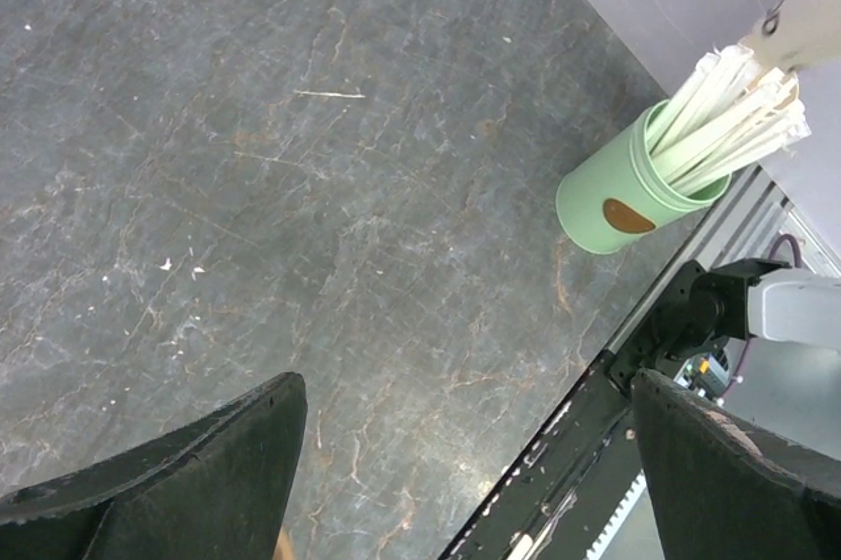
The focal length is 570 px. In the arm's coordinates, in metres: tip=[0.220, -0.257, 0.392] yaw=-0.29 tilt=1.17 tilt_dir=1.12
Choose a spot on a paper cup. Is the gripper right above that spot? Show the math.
Paper cup: at (617, 201)
Going straight down, the gripper lands at: (313, 433)
Offset right in the image ≈ 0.265 m
Offset up in the image ≈ 0.219 m
Image right, in the arm's axes = (cos(yaw), sin(yaw)) = (cos(-0.29), sin(-0.29)) = (0.958, -0.286)
Image up, in the arm's axes = (-sin(yaw), cos(yaw)) = (0.286, 0.958)
Move = offset right × image right + offset up × image up = 0.265 × (0.958, -0.286) + 0.219 × (0.286, 0.958) = (0.317, 0.134) m
New position = tip + move = (0.220, -0.257) + (0.317, 0.134) = (0.537, -0.123) m
Length of the move = √(0.317² + 0.134²) = 0.344 m
Lined up (within 0.02 m)? 0.344 ≥ 0.02, so no
